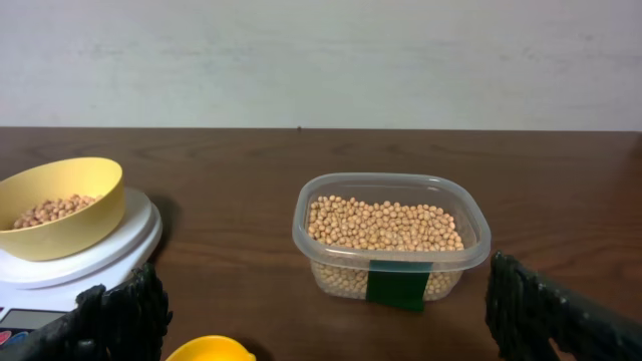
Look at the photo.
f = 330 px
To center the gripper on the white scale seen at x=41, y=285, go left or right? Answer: left
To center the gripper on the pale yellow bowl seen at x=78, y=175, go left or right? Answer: left
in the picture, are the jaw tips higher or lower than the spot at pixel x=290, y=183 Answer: lower
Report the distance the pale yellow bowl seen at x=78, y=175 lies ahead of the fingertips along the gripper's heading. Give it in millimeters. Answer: around 237 mm
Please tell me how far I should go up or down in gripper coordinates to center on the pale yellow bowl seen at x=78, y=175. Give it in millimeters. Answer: 67 mm down
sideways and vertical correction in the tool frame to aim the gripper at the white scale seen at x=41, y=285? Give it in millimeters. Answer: 234 mm left; 124 mm down
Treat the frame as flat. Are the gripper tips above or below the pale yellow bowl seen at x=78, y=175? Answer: below
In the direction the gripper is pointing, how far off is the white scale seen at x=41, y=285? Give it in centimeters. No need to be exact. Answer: around 14 cm
